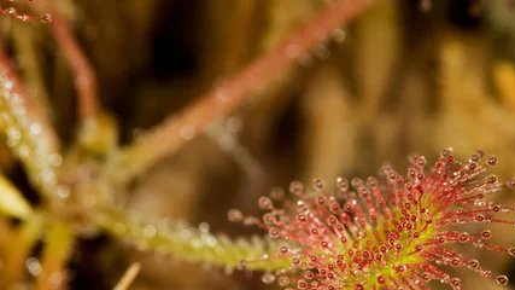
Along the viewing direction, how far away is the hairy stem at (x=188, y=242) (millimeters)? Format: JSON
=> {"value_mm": 73}
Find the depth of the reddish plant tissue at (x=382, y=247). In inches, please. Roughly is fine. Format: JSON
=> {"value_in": 2}
